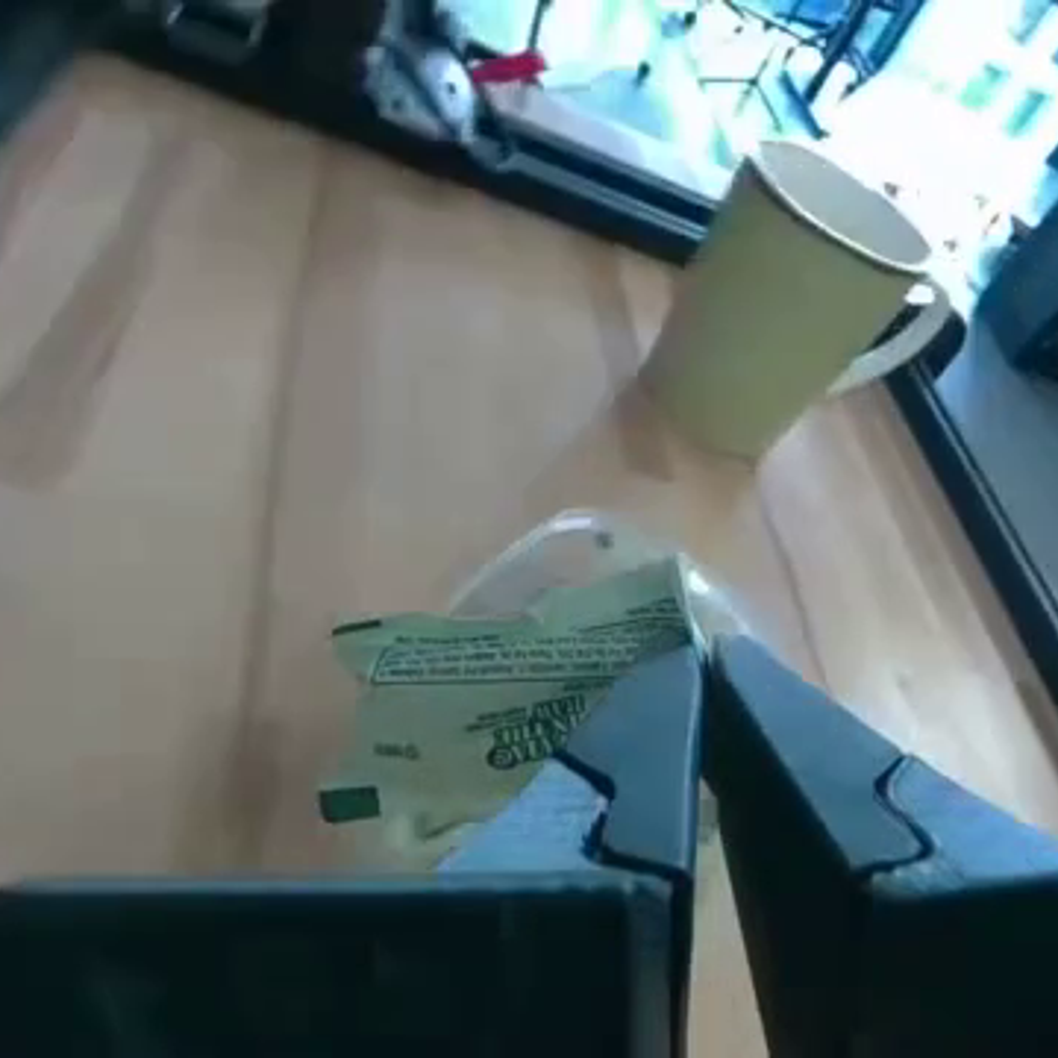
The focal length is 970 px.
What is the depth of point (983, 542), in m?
0.50
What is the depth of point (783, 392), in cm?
43.2
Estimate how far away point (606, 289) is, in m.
0.51
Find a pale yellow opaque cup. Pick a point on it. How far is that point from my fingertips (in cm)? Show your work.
Where the fingertips would meet: pixel (725, 689), depth ~ 10.9 cm
Pale yellow opaque cup: pixel (803, 268), depth ~ 38.8 cm
Forward = object depth - fingertip depth = 38.8 - 10.9 = 27.9 cm
Right of the fingertips ~ 5.9 cm
Down from the fingertips ~ -12.2 cm
Straight-line distance = sqrt(forward**2 + right**2 + down**2) = sqrt(27.9**2 + 5.9**2 + (-12.2)**2) = 31.0 cm
